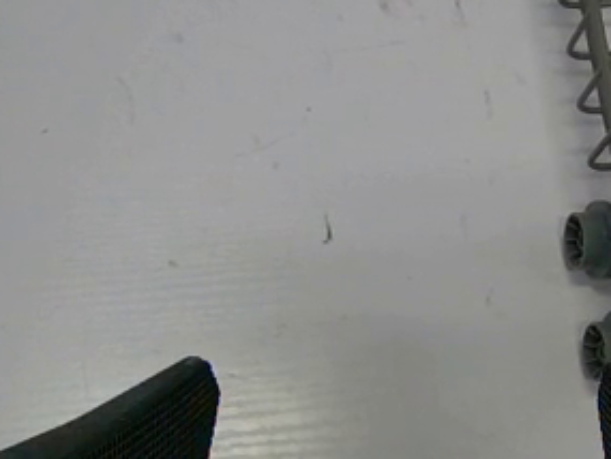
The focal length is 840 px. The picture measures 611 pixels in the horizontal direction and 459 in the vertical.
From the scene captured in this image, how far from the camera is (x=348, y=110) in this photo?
413mm

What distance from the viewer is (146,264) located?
14.99 inches

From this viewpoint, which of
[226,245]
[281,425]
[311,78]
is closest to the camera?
[281,425]

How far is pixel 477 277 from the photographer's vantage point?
0.382 metres

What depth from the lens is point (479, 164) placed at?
0.404 meters

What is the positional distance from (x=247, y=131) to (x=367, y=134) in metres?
0.057

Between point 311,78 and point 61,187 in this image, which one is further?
point 311,78

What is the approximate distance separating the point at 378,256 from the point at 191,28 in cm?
14.7

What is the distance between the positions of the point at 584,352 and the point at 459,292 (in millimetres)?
63

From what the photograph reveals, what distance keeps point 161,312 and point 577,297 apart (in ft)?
0.616

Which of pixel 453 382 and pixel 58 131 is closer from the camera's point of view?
pixel 453 382

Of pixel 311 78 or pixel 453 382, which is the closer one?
pixel 453 382

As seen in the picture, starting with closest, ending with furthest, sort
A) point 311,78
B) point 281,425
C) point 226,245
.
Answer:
point 281,425 < point 226,245 < point 311,78

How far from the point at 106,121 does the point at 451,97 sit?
164mm

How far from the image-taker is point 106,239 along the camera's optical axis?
1.262 ft

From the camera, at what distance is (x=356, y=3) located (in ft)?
1.435

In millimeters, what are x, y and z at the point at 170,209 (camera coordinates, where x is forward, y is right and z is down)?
(391, -59, -9)

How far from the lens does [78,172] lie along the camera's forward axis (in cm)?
39.7

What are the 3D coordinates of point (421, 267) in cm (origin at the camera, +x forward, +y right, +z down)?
(38.3, 5.4, 1.7)

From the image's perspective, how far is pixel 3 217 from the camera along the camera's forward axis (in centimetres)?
38.8

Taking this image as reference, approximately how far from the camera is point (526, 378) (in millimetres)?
364

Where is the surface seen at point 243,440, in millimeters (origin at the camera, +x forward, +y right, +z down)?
(352, -25, 88)

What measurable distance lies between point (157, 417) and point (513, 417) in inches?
10.44
